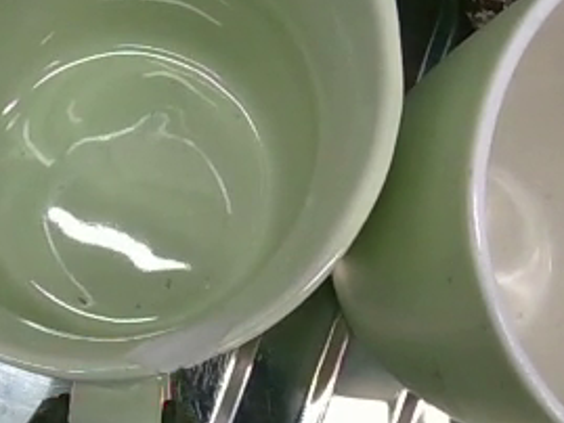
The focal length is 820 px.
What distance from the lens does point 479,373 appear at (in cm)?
12.5

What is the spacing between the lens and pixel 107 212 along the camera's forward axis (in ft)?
0.518

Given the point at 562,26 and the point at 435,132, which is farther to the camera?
the point at 562,26

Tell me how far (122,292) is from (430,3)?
0.120 meters

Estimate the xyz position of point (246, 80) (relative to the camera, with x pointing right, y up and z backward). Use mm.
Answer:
(-7, 24, -158)

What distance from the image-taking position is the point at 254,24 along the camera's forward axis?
150 millimetres

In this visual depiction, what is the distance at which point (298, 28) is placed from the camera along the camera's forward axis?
0.144 metres

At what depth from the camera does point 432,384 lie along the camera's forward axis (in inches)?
5.84

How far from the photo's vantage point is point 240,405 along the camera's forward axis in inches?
7.98

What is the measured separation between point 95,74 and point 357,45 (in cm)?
5.6

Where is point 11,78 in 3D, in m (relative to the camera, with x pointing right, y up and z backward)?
(-0.051, 0.025, -0.154)

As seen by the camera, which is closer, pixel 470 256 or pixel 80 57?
pixel 470 256

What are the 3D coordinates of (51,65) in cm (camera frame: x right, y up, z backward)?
(-4.5, 2.8, -15.8)

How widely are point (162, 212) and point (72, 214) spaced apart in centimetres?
1.8

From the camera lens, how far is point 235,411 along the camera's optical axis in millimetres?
202

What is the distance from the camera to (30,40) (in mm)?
153

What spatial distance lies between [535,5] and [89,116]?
83 millimetres

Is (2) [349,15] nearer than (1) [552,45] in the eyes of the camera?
Yes

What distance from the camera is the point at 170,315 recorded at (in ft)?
0.504

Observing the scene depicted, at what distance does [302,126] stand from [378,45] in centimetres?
2.9

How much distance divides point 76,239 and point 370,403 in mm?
92
